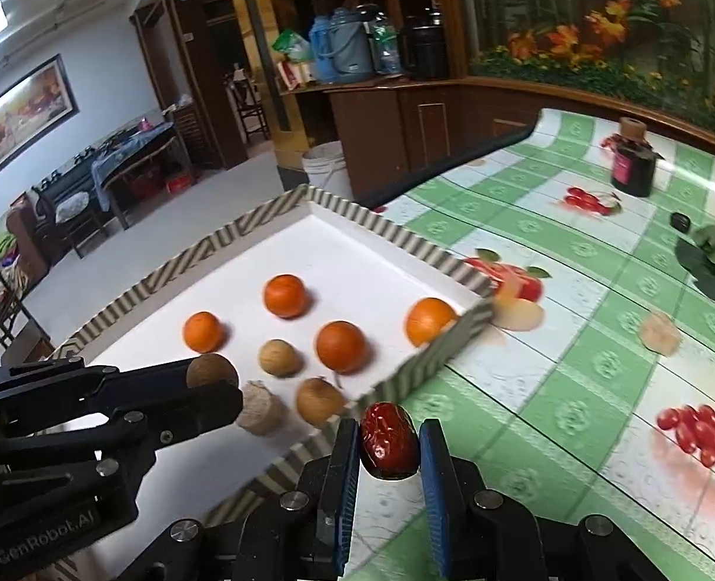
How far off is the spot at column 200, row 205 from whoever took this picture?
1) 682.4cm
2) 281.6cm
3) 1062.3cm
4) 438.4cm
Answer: 2)
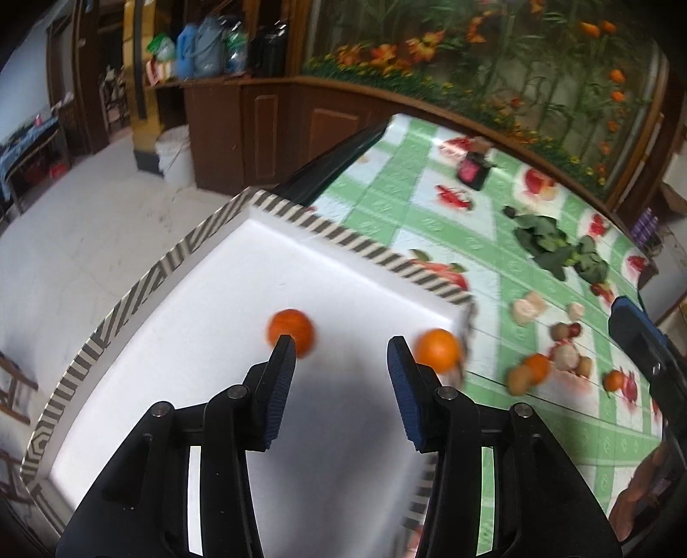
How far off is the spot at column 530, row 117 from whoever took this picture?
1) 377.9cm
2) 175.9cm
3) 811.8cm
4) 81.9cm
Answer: 4)
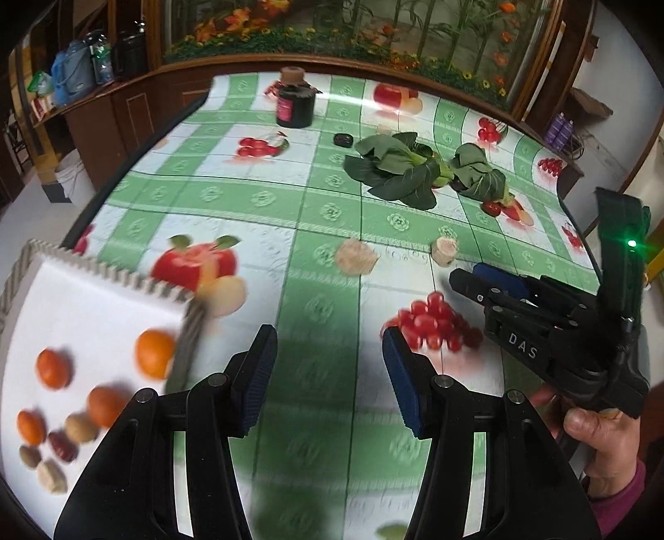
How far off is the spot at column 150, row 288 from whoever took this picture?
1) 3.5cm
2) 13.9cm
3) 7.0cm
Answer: 2)
